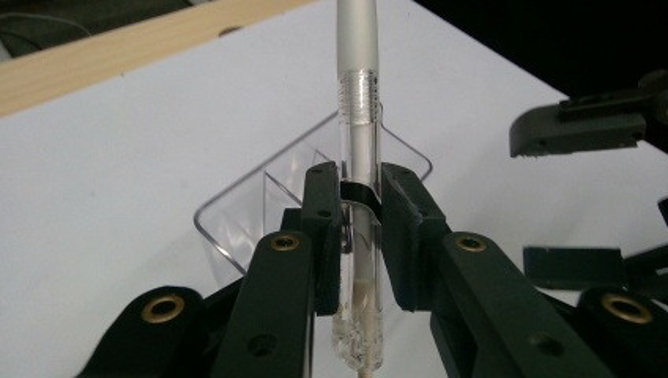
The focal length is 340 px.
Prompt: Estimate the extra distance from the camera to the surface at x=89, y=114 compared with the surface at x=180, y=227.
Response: Approximately 4.1 cm.

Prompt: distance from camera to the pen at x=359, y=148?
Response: Maybe 10.3 cm.

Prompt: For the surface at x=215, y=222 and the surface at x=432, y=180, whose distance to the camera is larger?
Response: The surface at x=432, y=180 is the more distant one.

